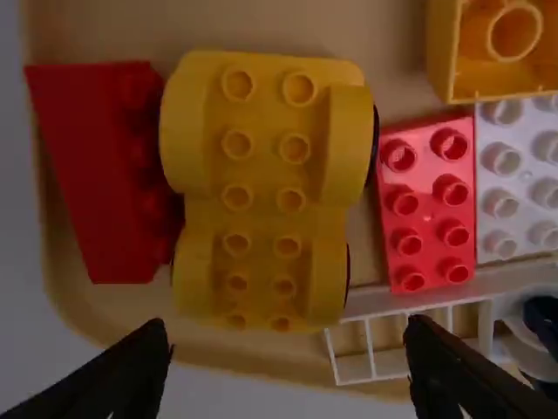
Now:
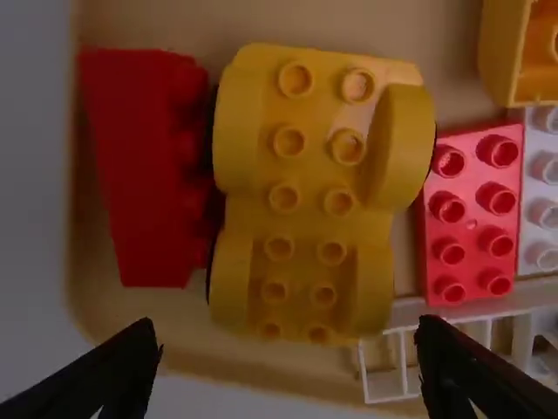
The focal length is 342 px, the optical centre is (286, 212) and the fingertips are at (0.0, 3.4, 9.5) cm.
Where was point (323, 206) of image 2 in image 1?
[275, 203]
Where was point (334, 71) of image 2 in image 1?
[274, 74]
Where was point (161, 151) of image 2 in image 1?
[113, 158]
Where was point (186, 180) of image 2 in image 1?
[140, 183]
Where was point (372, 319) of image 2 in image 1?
[328, 308]
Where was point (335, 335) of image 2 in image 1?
[298, 324]
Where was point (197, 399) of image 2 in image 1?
[184, 384]
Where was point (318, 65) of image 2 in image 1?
[258, 69]
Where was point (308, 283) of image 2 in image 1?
[268, 275]
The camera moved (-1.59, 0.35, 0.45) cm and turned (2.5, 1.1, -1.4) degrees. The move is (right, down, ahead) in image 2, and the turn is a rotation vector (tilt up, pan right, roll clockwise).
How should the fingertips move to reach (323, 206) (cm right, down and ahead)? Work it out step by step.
Same point in image 1: (275, 203)
Lens distortion: small
Corrected for the turn = (275, 203) rotated by (-2.5, -1.1, 1.4) degrees = (268, 218)
Parallax in x = 268 - 323 = -55 px
Pixels from centre = 268 - 286 = -18 px
Depth = (focal length * move right - pixels from centre * move ahead) / parallax = (342 * (-1.59) - (-18) * 0.45) / (-55) = (-543.78 - (-8.1)) / (-55) = -535.68 / (-55) = 9.7 cm
Right of the camera = (x - centre x) * depth / focal length = (323 - 286) * 9.7 / 342 = 1.0 cm
Down from the camera = (y - centre y) * depth / focal length = (206 - 212) * 9.7 / 342 = -0.2 cm
Offset = (right, down, depth) - fingertips = (1.0, -0.2, 9.7) - (0.0, 3.4, 9.5) = (1.0, -3.6, 0.2) cm
Between the fingers? no
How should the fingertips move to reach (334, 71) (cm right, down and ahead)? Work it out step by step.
Same point in image 1: (274, 74)
Lens distortion: small
Corrected for the turn = (274, 74) rotated by (-2.5, -1.1, 1.4) degrees = (271, 91)
Parallax in x = 271 - 334 = -63 px
Pixels from centre = 271 - 286 = -15 px
Depth = (focal length * move right - pixels from centre * move ahead) / parallax = (342 * (-1.59) - (-15) * 0.45) / (-63) = (-543.78 - (-6.75)) / (-63) = -537.03 / (-63) = 8.5 cm
Right of the camera = (x - centre x) * depth / focal length = (334 - 286) * 8.5 / 342 = 1.2 cm
Down from the camera = (y - centre y) * depth / focal length = (71 - 212) * 8.5 / 342 = -3.5 cm
Offset = (right, down, depth) - fingertips = (1.2, -3.5, 8.5) - (0.0, 3.4, 9.5) = (1.2, -6.9, -1.0) cm
Between the fingers? no
